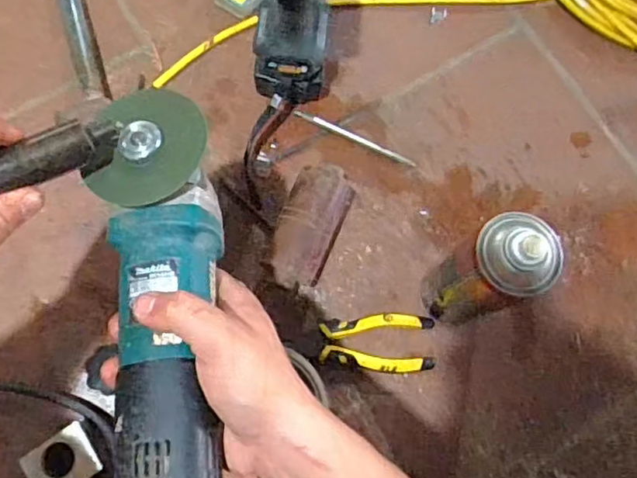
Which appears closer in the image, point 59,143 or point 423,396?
point 59,143

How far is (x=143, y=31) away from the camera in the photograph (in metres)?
0.703

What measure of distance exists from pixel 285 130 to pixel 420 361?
0.944ft

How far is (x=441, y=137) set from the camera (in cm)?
69.1

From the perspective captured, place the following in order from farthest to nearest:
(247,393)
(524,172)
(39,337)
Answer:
(524,172) > (39,337) > (247,393)

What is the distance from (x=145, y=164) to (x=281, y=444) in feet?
0.640

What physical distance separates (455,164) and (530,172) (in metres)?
0.082

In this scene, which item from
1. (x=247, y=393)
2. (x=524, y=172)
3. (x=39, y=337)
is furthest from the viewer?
(x=524, y=172)

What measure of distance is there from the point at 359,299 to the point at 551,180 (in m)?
0.253

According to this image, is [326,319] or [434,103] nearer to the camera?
[326,319]

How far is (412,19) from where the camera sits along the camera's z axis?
0.718 metres

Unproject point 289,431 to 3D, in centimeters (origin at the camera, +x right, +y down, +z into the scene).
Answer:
(-1.7, 11.1, 35.3)

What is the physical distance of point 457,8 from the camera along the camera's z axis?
72.9cm

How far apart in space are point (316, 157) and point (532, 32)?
311 mm

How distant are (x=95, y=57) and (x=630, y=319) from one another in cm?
64.9

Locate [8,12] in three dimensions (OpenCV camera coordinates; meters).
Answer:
(-0.371, -0.271, 0.697)

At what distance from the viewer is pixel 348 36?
714 mm

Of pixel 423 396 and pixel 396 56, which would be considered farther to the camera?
pixel 396 56

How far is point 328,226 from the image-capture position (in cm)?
60.9

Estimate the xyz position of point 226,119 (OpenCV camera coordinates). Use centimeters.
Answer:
(-10.5, -13.7, 67.9)

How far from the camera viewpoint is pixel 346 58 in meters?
0.704

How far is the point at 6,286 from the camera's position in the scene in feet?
2.022

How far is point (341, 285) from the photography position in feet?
2.094
